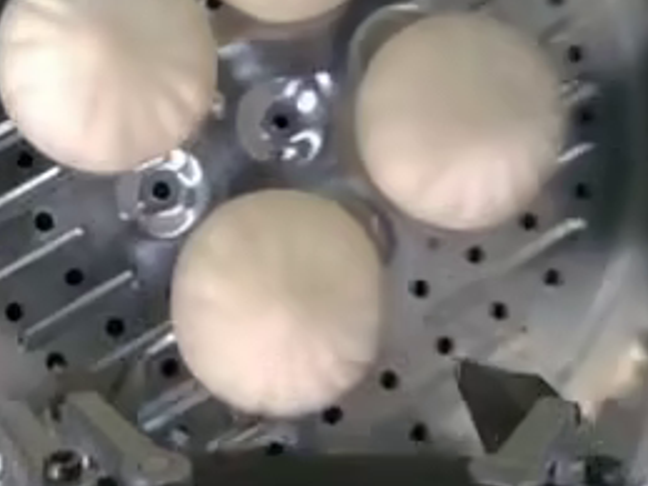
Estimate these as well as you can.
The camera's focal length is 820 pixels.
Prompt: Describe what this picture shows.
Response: Pale, round buns with pleated sides sit on a perforated metal steamer surface, with parts of a gripper visible along the bottom edge.

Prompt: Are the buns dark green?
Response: No, the buns are a pale cream color.

Prompt: Determine whether the steamed baozi seen at 278,296 is positioned farther from the camera than the spot at pixel 604,76. Answer in JSON.
Response: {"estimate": false}

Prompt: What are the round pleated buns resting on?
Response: They are resting on a metal surface with small holes in it.

